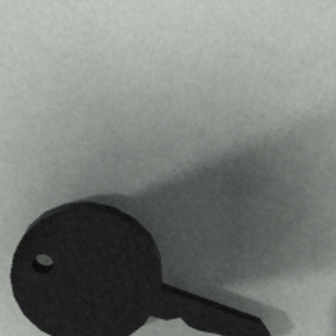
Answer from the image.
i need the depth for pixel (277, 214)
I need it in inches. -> Approximately 5 in.
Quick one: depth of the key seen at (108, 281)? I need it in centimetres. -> It's 12 cm away.
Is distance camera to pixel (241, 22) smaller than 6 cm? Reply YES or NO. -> NO
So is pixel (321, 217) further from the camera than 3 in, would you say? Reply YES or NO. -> YES
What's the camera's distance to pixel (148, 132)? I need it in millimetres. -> Maybe 118 mm.
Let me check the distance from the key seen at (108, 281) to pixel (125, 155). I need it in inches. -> Close to 1 in.
